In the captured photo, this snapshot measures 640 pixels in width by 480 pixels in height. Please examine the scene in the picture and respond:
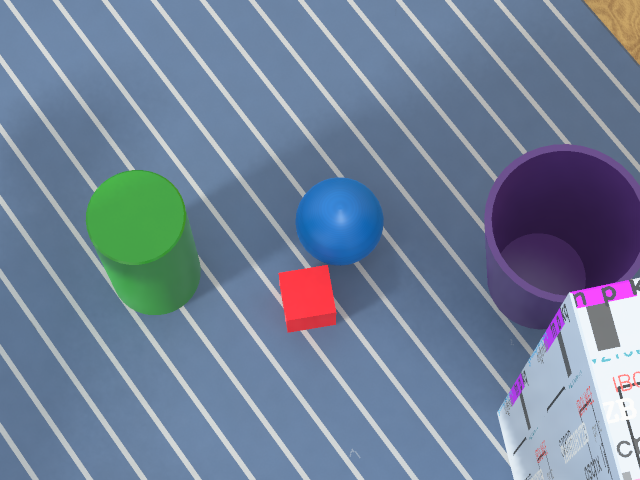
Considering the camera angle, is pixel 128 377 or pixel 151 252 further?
pixel 128 377

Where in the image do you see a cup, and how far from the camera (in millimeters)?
(559, 230), 683 millimeters

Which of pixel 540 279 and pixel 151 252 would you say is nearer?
pixel 151 252

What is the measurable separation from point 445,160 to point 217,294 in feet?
0.409

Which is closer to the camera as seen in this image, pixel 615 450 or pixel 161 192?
pixel 615 450

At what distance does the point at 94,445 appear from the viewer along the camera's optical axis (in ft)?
2.179

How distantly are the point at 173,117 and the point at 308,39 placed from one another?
7.6 centimetres

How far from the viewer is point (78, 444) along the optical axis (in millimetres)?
664

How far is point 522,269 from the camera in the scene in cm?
68.5

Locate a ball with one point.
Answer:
[339, 221]

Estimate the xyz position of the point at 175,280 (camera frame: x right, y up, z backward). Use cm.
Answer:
(-6.2, -1.7, -64.3)

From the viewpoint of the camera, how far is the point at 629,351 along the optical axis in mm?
469

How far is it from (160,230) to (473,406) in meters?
0.167

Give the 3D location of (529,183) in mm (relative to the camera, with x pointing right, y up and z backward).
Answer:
(89, 24, -638)

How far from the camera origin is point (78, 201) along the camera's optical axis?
2.292ft

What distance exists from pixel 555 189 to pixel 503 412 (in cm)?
10.0

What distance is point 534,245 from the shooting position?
2.258 ft

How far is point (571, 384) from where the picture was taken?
500mm

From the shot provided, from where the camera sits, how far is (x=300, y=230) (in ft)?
2.186
